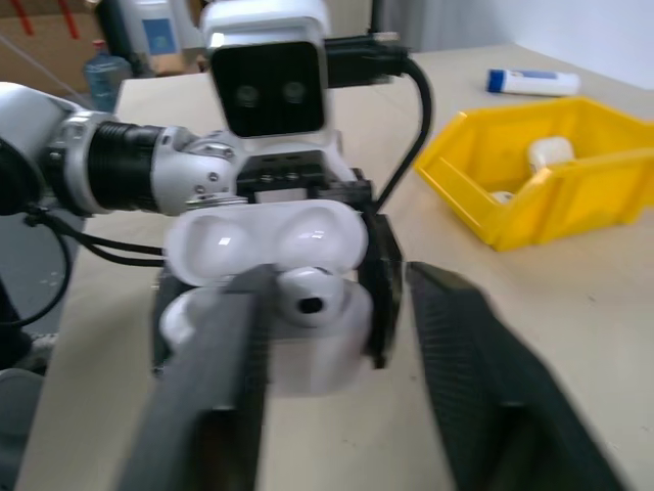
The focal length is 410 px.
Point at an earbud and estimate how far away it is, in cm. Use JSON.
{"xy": [312, 299], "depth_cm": 10.2}
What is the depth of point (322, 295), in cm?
10.1
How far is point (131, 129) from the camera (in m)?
0.254
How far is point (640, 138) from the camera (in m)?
0.375
